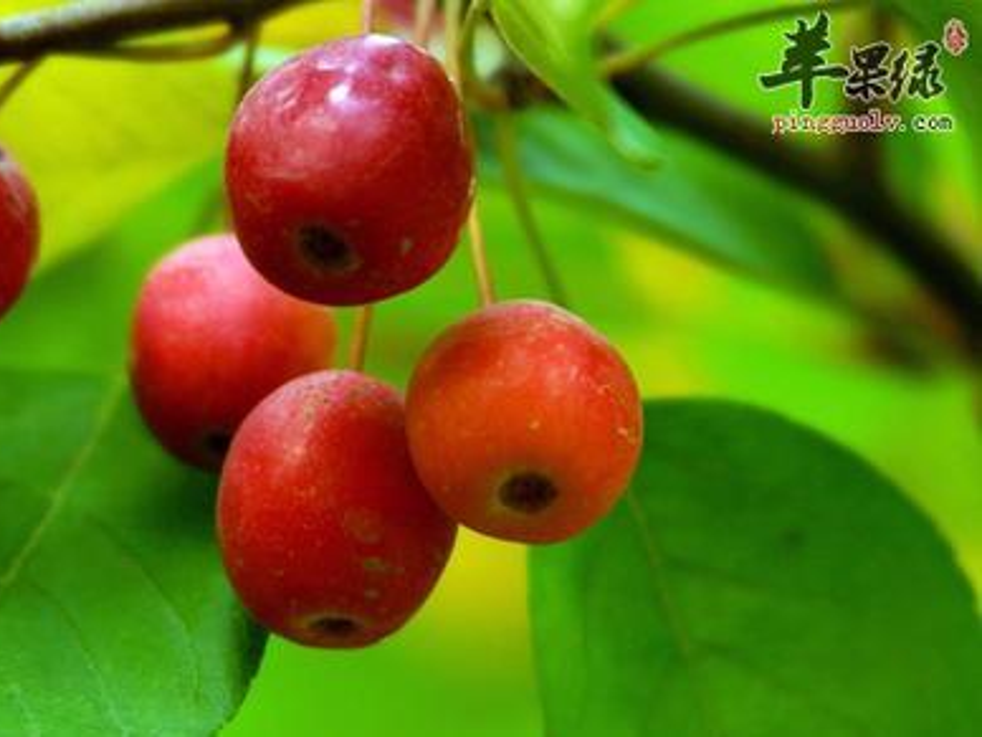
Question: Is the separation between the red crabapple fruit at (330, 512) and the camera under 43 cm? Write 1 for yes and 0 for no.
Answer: 1

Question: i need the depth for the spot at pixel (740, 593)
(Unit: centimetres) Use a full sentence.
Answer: The z-distance from the camera to the spot at pixel (740, 593) is 24.3 cm.

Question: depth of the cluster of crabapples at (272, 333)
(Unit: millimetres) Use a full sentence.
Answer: From where the picture was taken, the cluster of crabapples at (272, 333) is about 227 mm away.

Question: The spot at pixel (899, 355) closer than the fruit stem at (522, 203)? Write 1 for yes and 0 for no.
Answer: 0

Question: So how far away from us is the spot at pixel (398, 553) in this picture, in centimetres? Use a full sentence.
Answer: The estimated depth of the spot at pixel (398, 553) from the camera is 21.1 cm.

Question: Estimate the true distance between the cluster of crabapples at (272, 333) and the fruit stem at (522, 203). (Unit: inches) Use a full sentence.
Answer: The cluster of crabapples at (272, 333) and the fruit stem at (522, 203) sit about 1.1 in from each other.

